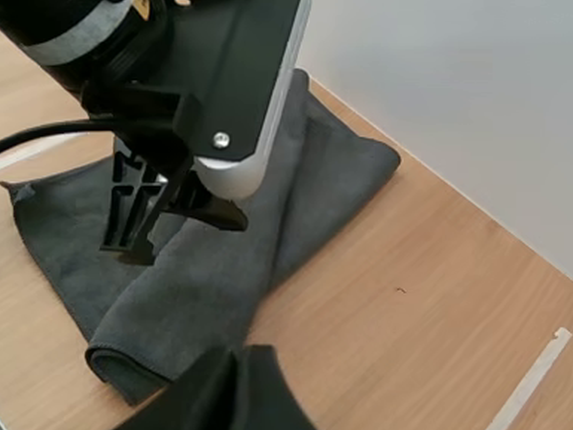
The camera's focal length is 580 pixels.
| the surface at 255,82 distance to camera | 247 millimeters |
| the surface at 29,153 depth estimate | 521 millimeters |
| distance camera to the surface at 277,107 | 251 millimeters |
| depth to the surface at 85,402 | 394 millimeters |
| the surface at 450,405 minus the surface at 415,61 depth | -113 millimeters |
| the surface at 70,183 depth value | 503 millimeters |
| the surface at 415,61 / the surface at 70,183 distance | 338 millimeters |
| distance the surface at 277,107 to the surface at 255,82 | 14 millimeters |
